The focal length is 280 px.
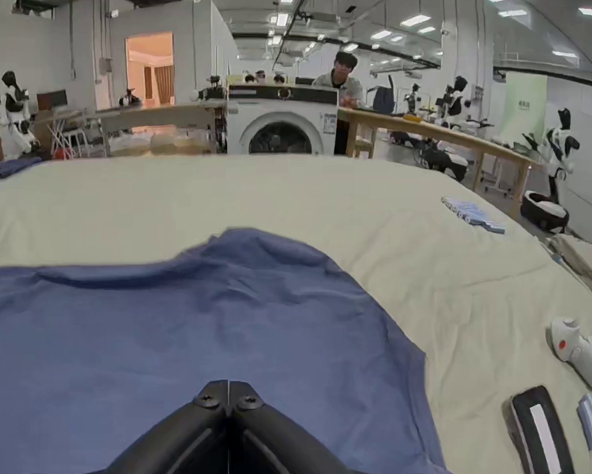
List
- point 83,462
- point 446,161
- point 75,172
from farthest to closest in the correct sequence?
point 446,161
point 75,172
point 83,462

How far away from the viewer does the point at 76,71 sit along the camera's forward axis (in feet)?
12.850

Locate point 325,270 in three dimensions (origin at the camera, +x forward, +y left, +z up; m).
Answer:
(0.365, -0.039, -0.043)

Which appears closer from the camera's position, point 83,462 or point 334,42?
point 83,462

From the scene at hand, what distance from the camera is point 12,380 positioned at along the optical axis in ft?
0.468

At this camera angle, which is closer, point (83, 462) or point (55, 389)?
point (83, 462)

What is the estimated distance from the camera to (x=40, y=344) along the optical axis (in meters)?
0.189

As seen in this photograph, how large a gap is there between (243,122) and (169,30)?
5.495 m

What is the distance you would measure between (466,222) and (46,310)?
0.827 m

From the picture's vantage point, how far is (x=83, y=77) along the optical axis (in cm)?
403.6

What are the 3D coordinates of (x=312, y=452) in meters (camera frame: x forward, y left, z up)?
(0.071, -0.009, -0.066)

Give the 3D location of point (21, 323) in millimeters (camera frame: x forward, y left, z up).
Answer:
(200, 306, -95)

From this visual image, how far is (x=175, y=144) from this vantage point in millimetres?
1830

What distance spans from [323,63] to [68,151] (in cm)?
668.8

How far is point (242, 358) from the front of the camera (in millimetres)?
240

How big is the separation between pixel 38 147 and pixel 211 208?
384.1 centimetres

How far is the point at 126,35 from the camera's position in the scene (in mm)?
4366

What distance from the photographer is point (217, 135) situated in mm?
1699

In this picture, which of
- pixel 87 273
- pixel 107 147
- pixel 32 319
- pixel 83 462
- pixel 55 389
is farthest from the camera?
pixel 107 147

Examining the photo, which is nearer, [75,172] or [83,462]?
[83,462]

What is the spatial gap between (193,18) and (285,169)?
618.3 centimetres

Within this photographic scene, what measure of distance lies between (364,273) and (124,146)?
2.034m

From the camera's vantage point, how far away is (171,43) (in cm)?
476.8
